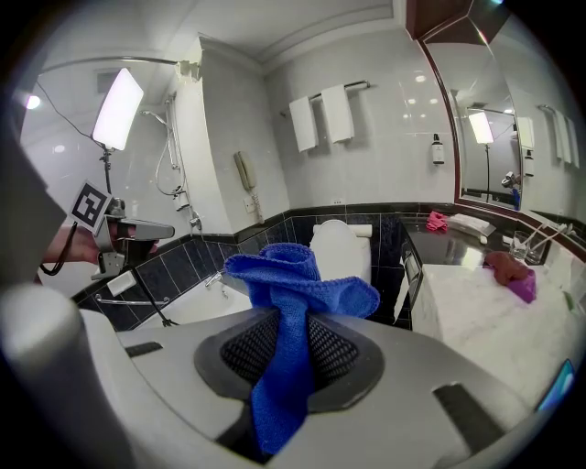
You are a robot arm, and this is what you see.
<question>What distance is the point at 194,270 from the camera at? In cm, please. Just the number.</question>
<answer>115.4</answer>
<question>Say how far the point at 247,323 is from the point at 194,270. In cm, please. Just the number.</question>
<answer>145.5</answer>
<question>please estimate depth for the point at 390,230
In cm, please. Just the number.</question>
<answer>80.2</answer>
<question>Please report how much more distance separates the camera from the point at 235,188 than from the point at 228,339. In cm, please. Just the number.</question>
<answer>64.7</answer>
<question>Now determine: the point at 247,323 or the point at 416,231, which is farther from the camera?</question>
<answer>point at 416,231</answer>
